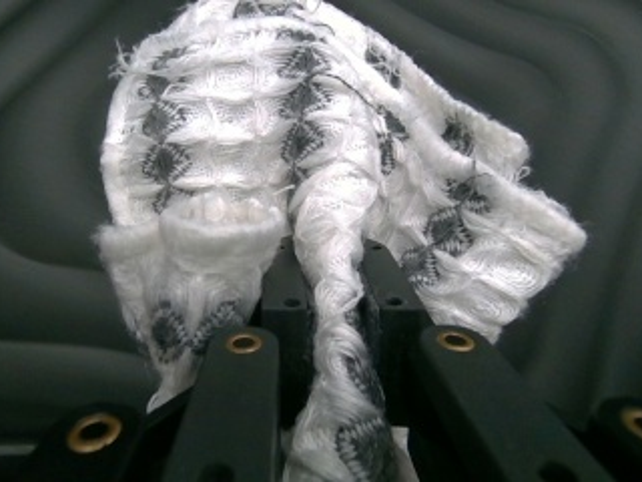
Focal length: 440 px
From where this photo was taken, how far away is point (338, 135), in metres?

0.107 metres

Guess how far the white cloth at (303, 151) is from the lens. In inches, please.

4.2 inches

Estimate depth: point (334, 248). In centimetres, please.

9.2 centimetres

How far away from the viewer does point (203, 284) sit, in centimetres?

9.0 centimetres

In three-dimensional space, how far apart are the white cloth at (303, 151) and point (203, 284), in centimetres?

4.1 centimetres

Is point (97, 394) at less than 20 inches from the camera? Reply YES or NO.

YES

